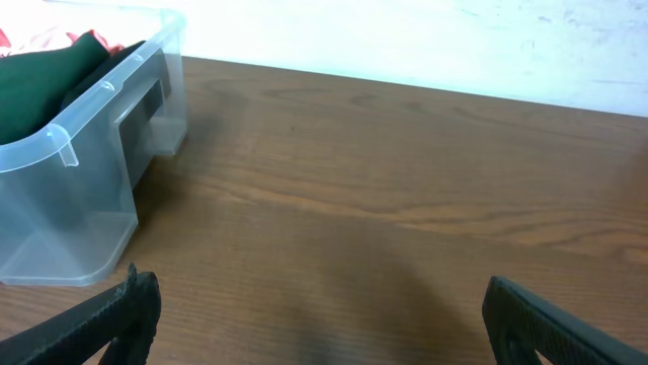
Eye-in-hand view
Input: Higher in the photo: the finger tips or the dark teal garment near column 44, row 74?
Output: the dark teal garment near column 44, row 74
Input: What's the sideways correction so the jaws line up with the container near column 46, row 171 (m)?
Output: 0.158 m to the left
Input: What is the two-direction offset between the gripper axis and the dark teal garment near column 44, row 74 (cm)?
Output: 20.4 cm to the left / 4.3 cm up
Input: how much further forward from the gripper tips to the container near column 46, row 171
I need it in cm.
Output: 9.9 cm
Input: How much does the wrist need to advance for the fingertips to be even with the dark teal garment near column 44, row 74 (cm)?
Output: 17.5 cm
